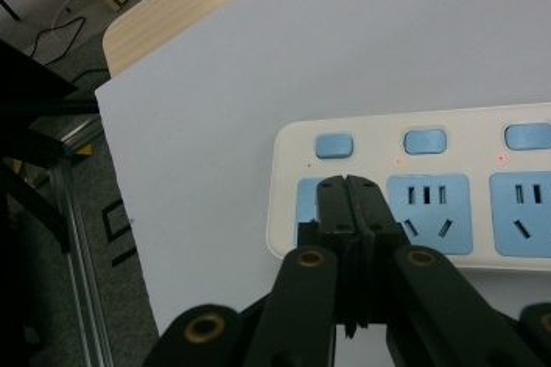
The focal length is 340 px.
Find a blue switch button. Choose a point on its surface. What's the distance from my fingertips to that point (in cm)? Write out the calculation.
Where the fingertips would meet: at (346, 203), depth ≈ 11.4 cm
Blue switch button: at (529, 137), depth ≈ 14.0 cm
Ahead = object depth − fingertip depth = 14.0 − 11.4 = 2.6 cm
Right of the fingertips ≈ 7.9 cm
Down from the fingertips ≈ -2.6 cm
Straight-line distance = √(ahead² + right² + down²) = √(2.6² + 7.9² + (-2.6)²) = 8.7 cm
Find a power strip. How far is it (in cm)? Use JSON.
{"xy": [511, 182], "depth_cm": 13.7}
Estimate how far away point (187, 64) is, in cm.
25.2
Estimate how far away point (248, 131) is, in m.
0.219
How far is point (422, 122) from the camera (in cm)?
15.6
